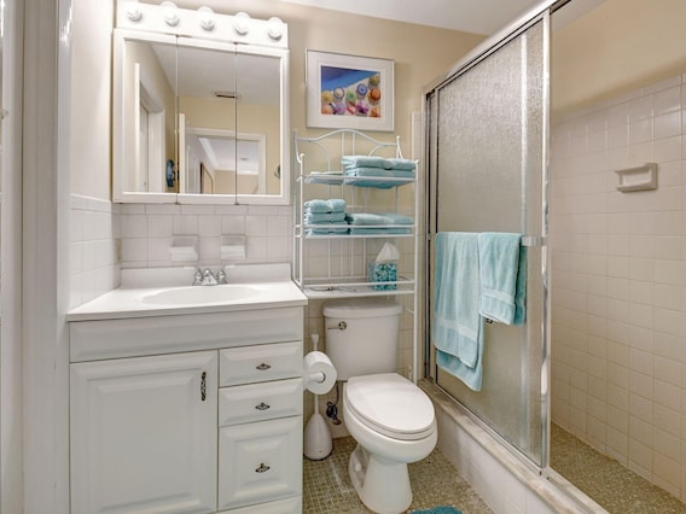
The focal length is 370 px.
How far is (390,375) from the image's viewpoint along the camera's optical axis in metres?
1.76

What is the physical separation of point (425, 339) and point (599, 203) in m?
1.14

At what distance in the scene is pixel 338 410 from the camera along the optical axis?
1.98m

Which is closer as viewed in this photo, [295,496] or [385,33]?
[295,496]

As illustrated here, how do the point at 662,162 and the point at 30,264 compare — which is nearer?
the point at 30,264

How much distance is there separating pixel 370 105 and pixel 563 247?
1.33 metres

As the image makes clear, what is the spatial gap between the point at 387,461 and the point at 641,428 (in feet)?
3.88

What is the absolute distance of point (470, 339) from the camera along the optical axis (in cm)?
161

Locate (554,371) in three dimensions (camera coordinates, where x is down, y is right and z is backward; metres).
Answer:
(0.65, 1.20, -2.10)

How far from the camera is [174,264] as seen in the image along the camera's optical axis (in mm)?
1765

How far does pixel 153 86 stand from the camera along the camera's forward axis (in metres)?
1.67

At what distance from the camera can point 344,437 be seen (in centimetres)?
199

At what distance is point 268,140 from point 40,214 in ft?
3.25

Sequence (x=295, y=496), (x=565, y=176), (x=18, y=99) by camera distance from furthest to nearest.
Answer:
(x=565, y=176) > (x=295, y=496) > (x=18, y=99)

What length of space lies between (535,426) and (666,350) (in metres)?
0.76

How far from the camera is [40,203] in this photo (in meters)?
1.14

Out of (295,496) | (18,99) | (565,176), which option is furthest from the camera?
(565,176)

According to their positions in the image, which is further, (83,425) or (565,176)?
(565,176)

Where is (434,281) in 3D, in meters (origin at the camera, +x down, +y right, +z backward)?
(0.14, 0.51, -2.05)

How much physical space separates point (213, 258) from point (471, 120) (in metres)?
1.39

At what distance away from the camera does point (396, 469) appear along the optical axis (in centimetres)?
149

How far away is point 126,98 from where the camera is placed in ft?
5.33

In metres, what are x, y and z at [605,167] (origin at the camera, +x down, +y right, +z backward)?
(-0.45, 1.30, -1.82)
